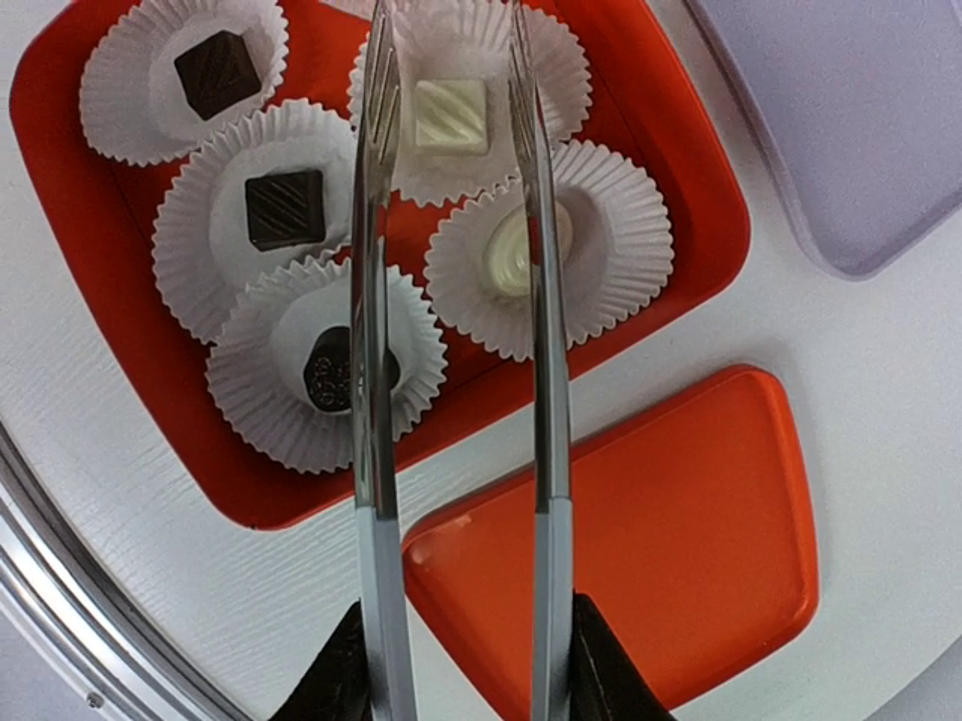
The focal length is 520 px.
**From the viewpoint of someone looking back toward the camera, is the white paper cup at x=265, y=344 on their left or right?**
right

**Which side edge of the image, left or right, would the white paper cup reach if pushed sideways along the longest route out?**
right

